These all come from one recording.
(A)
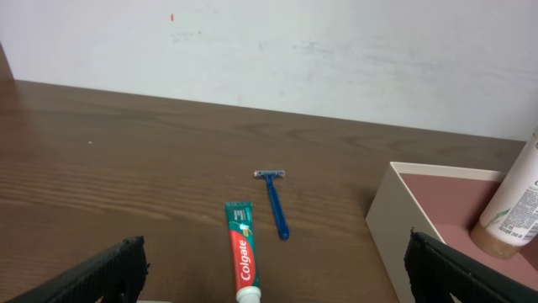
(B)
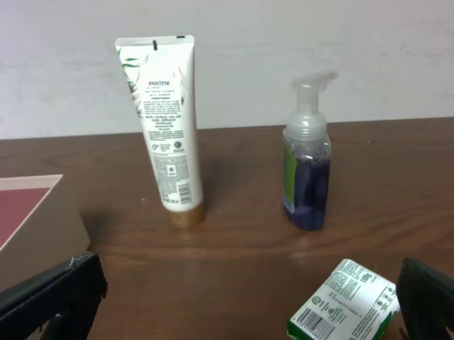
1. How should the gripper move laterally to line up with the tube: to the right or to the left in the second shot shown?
Left
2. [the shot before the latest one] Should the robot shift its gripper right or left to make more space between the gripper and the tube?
Left
